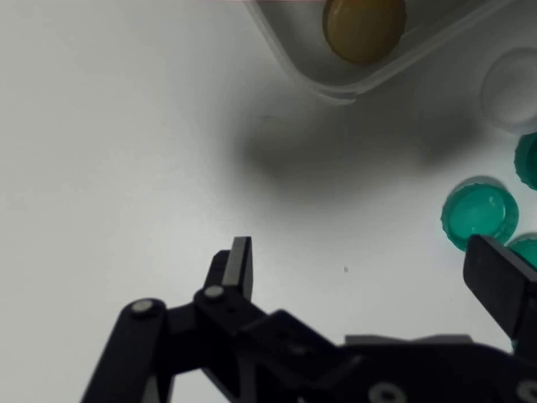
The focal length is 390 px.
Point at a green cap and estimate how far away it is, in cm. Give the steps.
Pixel: (480, 212)
Edge pixels: (442, 222), (517, 208)
Size in pixels = sqrt((517 - 442)^2 + (222 - 208)^2) = 76 px
Actual size: about 4.3 cm
Distance = focal length * actual size / size in pixels = 390 * 4.3 / 76 = 22.1 cm
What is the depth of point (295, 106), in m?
0.208
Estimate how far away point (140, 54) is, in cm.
19.9
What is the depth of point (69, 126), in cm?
20.6
